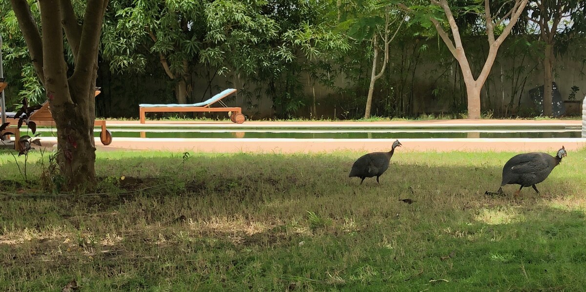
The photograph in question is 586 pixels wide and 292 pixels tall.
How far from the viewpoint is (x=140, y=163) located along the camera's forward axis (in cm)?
625

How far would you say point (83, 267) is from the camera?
2.78 metres

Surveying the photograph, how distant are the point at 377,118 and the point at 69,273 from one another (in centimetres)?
1150

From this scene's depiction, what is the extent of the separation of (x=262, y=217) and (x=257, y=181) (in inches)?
55.0

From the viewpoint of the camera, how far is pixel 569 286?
2426 mm

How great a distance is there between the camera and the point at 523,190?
459cm

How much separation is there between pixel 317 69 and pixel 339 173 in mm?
9735

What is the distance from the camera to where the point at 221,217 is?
3.79 meters

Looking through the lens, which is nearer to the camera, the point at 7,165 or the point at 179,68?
the point at 7,165

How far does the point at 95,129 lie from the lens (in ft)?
39.0

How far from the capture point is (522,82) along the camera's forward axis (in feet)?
51.0

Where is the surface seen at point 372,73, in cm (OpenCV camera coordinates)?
(202, -186, 1394)

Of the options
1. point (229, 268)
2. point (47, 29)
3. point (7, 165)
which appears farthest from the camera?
point (7, 165)

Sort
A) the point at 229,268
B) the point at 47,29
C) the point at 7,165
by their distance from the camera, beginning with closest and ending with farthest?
the point at 229,268, the point at 47,29, the point at 7,165

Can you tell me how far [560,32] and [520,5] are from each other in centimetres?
326

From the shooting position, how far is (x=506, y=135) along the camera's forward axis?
9461mm

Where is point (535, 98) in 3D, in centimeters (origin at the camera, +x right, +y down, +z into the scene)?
(688, -135, 1552)

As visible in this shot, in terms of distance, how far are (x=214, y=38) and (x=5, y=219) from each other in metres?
10.2

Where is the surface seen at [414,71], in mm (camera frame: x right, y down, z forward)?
(3352, -2070, 15148)

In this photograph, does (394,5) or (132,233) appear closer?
(132,233)

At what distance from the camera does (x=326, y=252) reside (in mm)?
2980

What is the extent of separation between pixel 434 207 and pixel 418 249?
1.05 meters

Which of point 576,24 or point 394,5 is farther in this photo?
point 576,24
